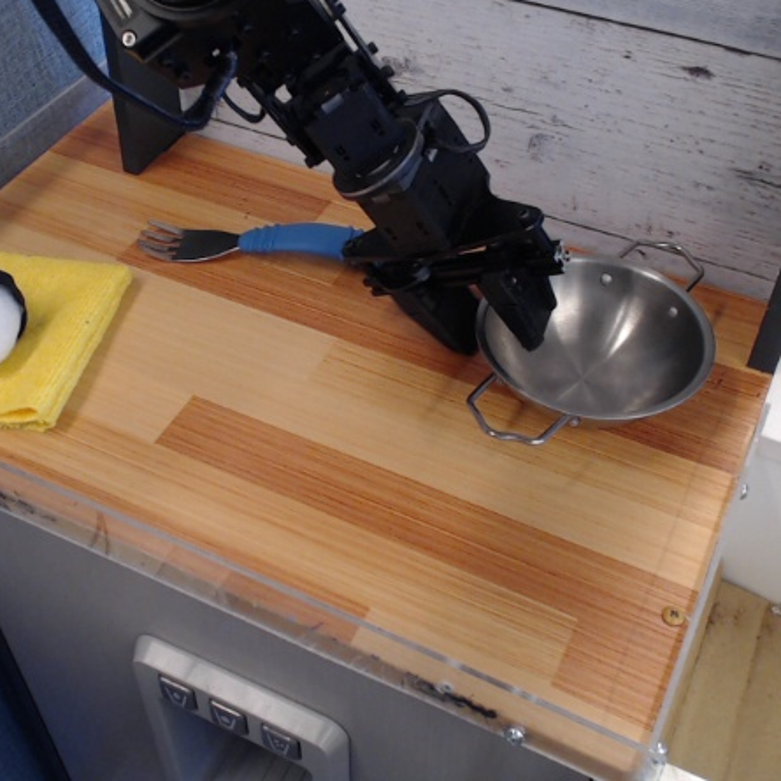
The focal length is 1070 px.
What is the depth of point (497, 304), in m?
0.441
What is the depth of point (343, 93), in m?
0.386
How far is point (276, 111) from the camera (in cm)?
39.2
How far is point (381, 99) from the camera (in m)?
0.404
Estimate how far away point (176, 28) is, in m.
0.316
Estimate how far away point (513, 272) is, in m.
0.430
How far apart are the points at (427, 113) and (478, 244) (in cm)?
5.5
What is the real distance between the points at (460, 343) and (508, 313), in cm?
4.8
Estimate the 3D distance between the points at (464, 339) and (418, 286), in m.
0.042
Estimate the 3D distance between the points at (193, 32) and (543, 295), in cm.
20.6
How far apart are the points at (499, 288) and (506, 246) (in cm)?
1.7
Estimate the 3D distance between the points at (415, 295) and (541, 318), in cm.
5.6
